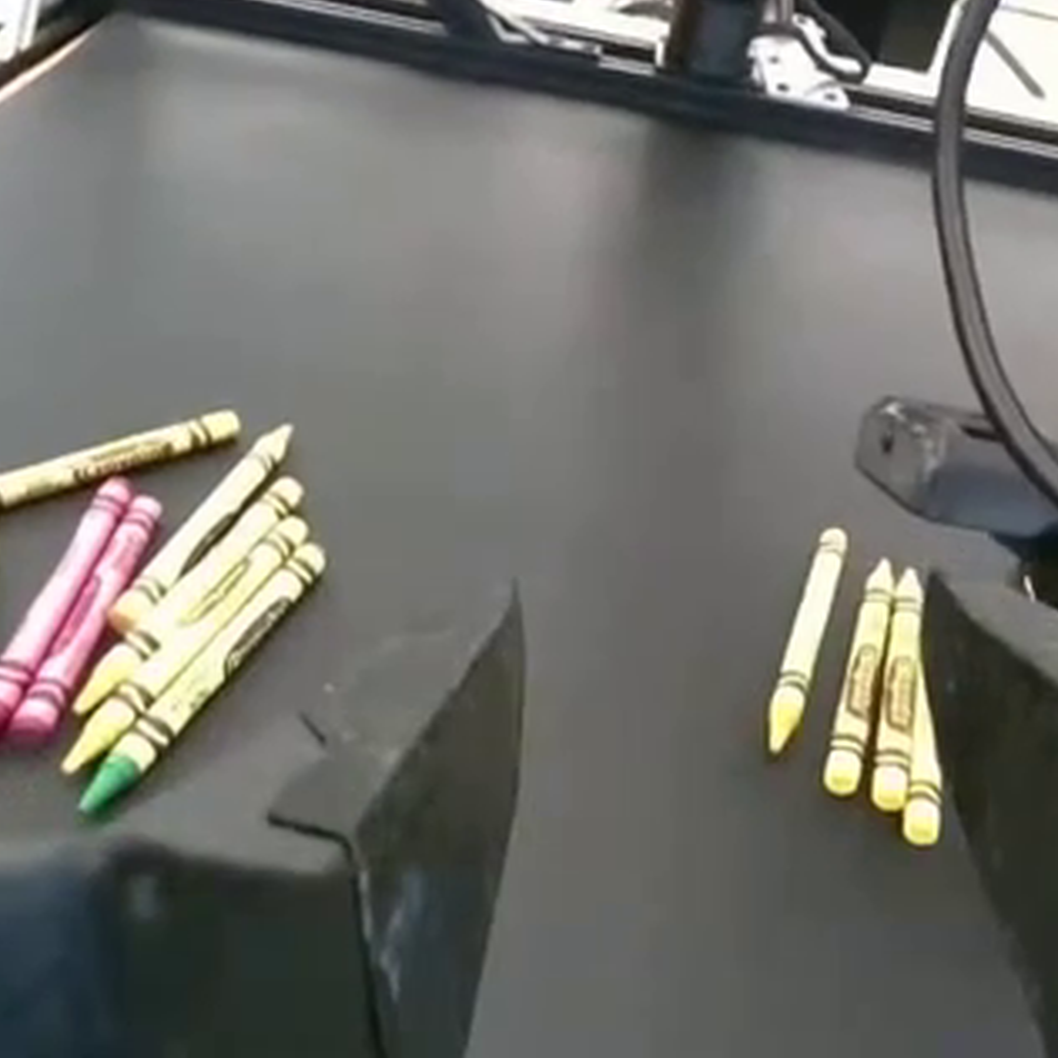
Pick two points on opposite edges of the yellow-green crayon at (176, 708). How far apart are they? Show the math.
Actual span ≈ 9.0 cm
Edge pixels: (82, 811), (322, 551)
Apparent span = √((322 − 82)² + (811 − 551)²) = 354 px
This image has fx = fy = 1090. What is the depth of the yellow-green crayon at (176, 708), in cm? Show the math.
Depth = focal length × actual span ÷ apparent span = 1090 × 9.0 ÷ 354 = 27.7 cm
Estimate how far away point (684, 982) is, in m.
0.231
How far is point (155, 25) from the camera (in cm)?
62.0
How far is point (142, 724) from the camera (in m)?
0.249
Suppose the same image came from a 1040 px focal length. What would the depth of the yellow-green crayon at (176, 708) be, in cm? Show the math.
Depth = focal length × actual span ÷ apparent span = 1040 × 9.0 ÷ 354 = 26.4 cm
